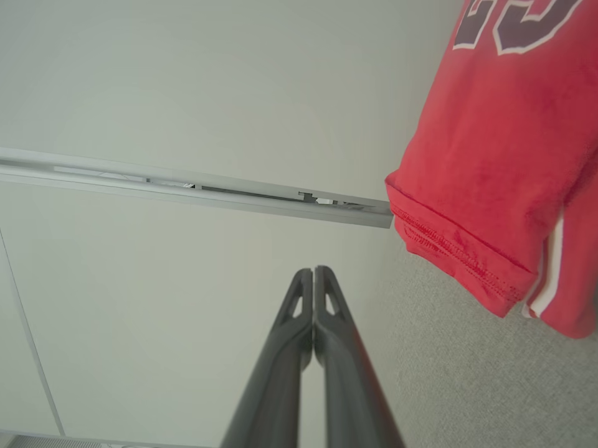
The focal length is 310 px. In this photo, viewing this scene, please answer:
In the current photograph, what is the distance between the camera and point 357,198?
765 millimetres

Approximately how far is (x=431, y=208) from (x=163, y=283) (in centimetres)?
80.1

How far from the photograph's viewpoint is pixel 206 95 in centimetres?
68.8

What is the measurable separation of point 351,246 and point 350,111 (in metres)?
0.33

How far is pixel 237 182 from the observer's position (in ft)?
2.48

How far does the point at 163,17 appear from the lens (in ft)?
2.09

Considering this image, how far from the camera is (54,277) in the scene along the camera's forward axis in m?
0.81

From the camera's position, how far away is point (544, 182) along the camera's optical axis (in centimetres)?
14.8

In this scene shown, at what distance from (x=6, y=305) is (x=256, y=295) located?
0.66 metres

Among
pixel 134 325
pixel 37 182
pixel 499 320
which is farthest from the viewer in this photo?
pixel 134 325

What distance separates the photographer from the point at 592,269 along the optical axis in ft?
0.45

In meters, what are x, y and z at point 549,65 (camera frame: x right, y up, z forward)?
(0.130, 0.083, 0.156)

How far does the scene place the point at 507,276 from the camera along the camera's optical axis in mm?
167

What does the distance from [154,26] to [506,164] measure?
72.0 cm

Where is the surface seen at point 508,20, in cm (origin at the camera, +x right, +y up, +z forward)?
(12.6, 12.3, 18.4)

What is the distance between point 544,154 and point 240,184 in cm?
66.5

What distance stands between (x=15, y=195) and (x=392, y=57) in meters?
0.92

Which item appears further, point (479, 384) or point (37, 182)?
point (37, 182)

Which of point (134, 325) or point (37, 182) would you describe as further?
point (134, 325)

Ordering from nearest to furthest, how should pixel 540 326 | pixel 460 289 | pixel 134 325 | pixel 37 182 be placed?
pixel 540 326 → pixel 460 289 → pixel 37 182 → pixel 134 325

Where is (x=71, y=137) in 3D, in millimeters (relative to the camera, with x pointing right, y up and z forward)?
(-517, 196, 723)

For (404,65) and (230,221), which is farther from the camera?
(230,221)

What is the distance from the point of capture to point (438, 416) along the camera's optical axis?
251 millimetres
